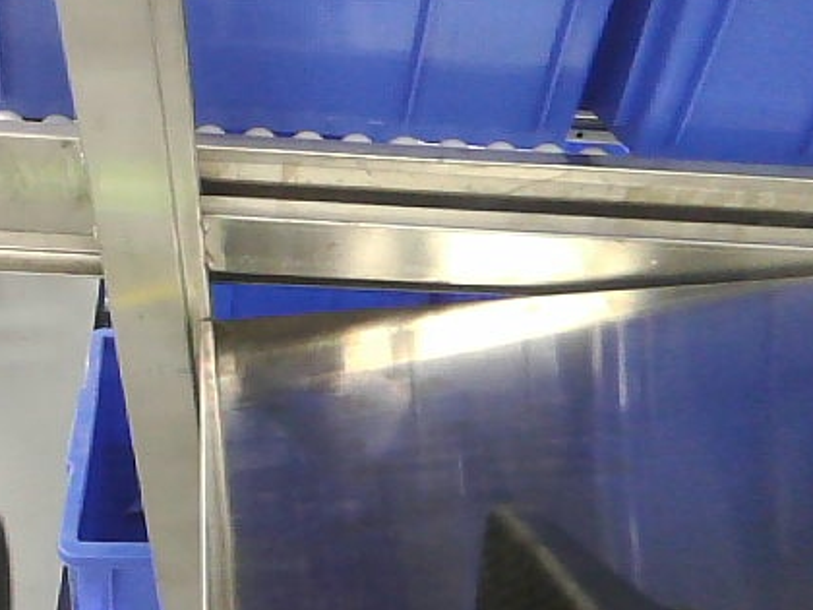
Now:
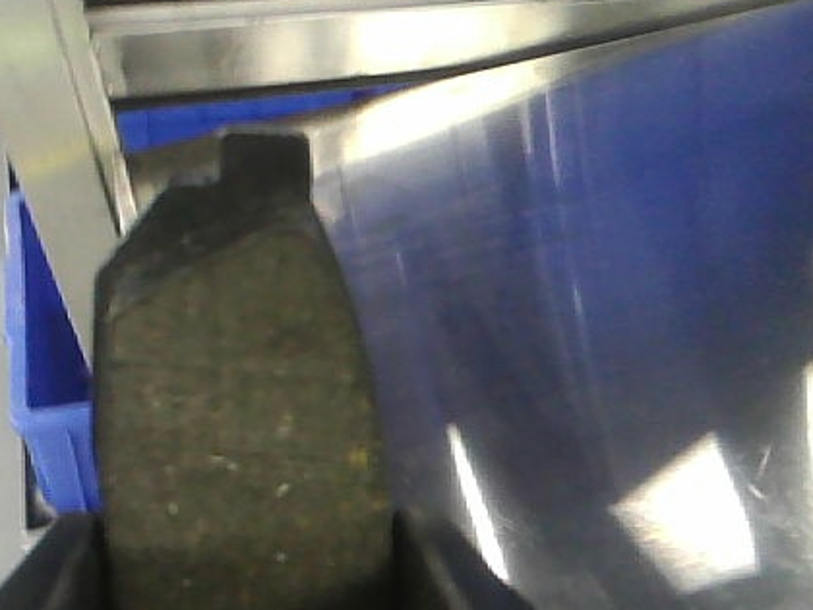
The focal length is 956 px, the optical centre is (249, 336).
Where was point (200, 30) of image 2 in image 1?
[299, 223]
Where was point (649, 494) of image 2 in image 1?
out of view
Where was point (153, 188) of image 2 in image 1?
[235, 359]
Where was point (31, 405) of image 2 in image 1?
[81, 537]
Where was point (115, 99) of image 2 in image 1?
[213, 271]
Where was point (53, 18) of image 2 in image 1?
[172, 199]
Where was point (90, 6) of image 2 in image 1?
[204, 191]
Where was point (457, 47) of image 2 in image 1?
[537, 268]
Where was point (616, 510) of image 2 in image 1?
out of view
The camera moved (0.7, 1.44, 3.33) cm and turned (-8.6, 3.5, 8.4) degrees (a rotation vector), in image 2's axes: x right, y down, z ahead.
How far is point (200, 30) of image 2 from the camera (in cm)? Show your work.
Same point in image 1: (299, 223)
Lens distortion: small
With the camera's turn undone = (299, 223) rotated by (8.6, -3.5, -8.4) degrees = (213, 72)
Parallax in y = 72 − 30 = 42 px
Pixels from centre = 72 − 336 = -264 px
Depth = (focal length × move down − pixels from centre × move ahead) / parallax = (956 × 1.44 − (-264) × 3.33) / 42 = (1376.64 − (-879.12)) / 42 = 2255.76 / 42 = 53.7 cm
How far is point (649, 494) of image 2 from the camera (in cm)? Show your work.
Same point in image 1: out of view, so can't triangulate
Depth by eye ≈ 34.8 cm
